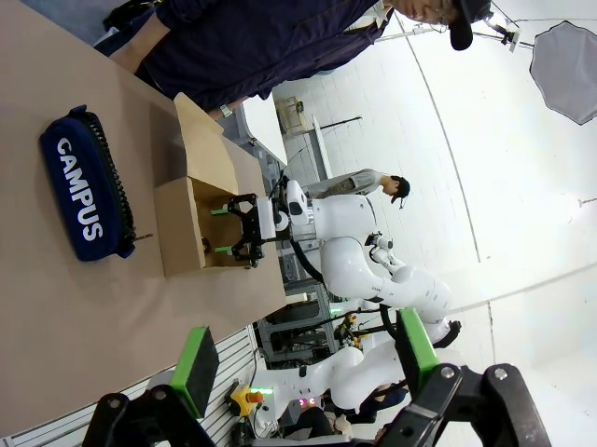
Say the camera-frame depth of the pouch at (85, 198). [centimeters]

39.0 cm

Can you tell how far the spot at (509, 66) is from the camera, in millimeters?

3682 mm

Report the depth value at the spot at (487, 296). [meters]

3.718 m

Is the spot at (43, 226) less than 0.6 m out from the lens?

Yes

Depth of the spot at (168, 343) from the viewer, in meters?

0.568 m

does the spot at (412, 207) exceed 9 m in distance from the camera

No

